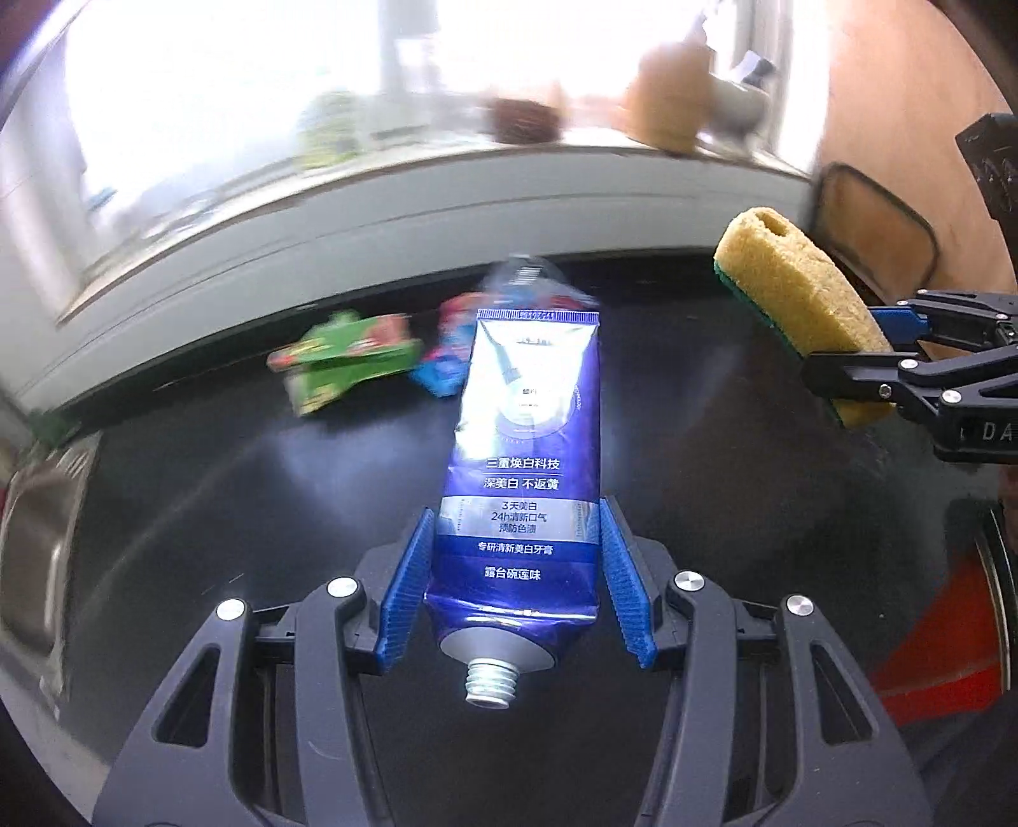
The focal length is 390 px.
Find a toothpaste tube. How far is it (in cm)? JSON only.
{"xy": [510, 593], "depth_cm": 10.0}
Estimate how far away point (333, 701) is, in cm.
4.5
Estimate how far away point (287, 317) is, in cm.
38.0
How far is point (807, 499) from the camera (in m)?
0.272
